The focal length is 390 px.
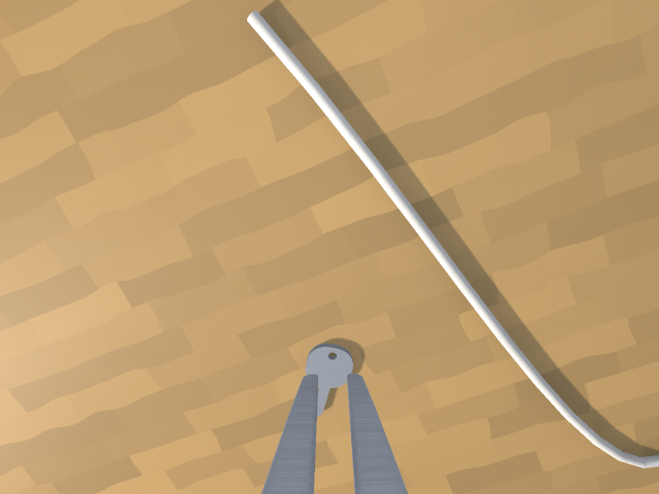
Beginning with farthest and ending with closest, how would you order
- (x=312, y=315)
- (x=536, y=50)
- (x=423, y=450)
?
(x=423, y=450), (x=312, y=315), (x=536, y=50)

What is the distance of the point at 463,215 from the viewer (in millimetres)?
164

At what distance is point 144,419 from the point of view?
19.9 cm

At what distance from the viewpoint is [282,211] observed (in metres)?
0.165

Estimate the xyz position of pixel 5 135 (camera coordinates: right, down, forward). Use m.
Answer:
(-0.132, -0.045, 0.158)

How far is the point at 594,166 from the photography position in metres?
0.157

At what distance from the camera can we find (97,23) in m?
0.145

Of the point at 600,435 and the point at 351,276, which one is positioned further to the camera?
the point at 600,435

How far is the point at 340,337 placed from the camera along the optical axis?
0.183m

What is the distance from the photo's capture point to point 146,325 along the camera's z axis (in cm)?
18.3

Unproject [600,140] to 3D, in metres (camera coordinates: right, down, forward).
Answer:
(0.108, -0.042, 0.154)

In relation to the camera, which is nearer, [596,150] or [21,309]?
[596,150]

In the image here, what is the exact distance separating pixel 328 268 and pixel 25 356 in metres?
0.156

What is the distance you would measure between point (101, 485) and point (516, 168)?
265 mm

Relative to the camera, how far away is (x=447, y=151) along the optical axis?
0.513 feet

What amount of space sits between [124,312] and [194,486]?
107 mm

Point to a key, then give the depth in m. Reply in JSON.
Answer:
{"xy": [328, 369], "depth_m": 0.185}

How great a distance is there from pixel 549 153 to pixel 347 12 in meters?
0.096
